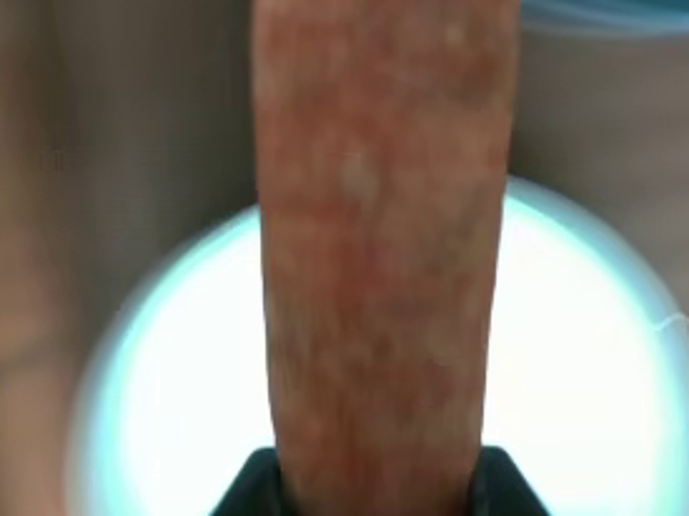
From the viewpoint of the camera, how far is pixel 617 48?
0.216m

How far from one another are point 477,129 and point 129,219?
160mm

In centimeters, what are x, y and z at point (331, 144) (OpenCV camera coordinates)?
(-0.1, -1.0, 7.1)

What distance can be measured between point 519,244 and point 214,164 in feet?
0.274

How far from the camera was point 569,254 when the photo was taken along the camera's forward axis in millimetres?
186

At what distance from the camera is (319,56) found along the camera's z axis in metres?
0.071

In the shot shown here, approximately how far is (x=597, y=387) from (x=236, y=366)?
0.089 metres

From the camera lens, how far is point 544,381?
0.209 m

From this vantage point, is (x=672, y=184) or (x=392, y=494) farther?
(x=672, y=184)

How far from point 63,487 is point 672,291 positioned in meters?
0.171

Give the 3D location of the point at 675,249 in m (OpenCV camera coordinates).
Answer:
(0.090, -0.003, 0.218)

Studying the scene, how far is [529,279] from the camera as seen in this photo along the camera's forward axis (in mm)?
199

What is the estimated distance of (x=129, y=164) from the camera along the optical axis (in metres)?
0.217

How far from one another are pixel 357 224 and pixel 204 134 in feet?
0.501

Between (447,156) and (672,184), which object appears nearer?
(447,156)

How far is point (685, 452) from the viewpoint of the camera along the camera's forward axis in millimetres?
220

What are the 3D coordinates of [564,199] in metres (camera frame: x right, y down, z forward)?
(0.059, -0.016, 0.217)

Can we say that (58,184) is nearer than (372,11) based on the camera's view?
No

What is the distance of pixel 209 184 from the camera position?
8.56 inches

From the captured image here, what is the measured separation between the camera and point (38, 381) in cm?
22.0

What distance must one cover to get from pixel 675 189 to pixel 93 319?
0.160m
